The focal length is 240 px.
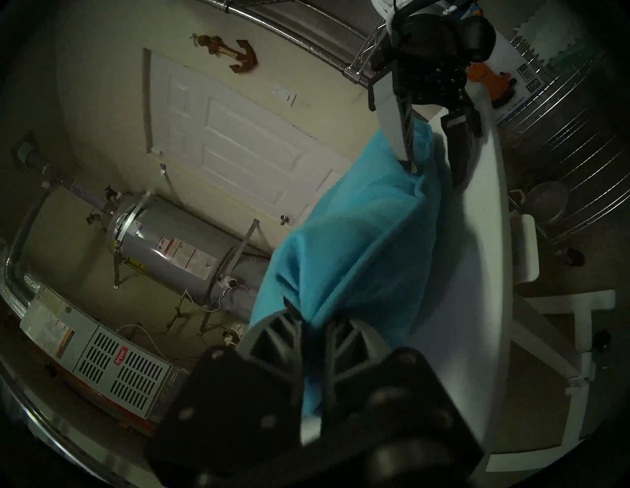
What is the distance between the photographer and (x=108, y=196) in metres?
1.999

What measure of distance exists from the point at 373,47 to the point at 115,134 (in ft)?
6.853

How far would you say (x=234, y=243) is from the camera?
2.008 meters

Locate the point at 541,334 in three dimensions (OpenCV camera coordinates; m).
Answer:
(0.388, 0.157, 0.335)

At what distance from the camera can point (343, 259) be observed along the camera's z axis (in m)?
0.116

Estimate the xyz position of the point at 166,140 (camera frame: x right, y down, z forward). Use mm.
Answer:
(-1050, -726, 1574)

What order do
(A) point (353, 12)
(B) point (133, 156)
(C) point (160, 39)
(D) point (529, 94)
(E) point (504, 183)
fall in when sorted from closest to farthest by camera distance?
(E) point (504, 183), (D) point (529, 94), (A) point (353, 12), (C) point (160, 39), (B) point (133, 156)

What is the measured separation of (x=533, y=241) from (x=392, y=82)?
216 millimetres

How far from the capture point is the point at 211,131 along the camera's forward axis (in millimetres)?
1418

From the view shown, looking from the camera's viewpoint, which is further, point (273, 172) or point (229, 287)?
point (229, 287)

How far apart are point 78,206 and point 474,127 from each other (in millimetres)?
3089

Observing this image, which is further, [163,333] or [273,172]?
[163,333]

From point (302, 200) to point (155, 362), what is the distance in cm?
136.5

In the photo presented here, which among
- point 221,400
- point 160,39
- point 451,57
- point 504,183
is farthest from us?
point 160,39

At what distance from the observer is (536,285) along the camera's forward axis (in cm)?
75.8

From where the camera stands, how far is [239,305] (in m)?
1.816

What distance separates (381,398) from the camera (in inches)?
2.29

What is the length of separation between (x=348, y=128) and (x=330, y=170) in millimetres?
295

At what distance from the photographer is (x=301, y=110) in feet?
3.712

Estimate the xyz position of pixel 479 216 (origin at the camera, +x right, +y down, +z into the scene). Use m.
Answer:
(0.159, -0.025, 0.216)

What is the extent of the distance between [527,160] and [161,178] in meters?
2.389

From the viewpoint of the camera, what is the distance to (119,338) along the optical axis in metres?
1.220
